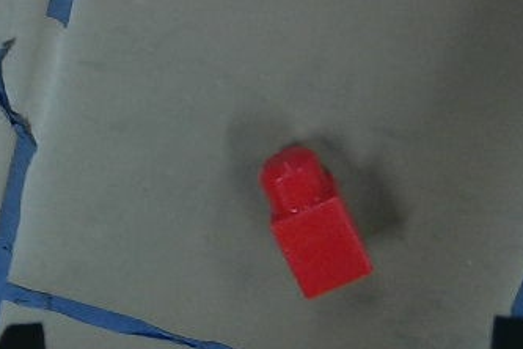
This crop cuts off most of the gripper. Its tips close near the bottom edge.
Could you estimate how far the red block located at (318, 235) is from the fingertips of the gripper?
1: 51.0 cm
2: 14.4 cm
3: 27.1 cm
2
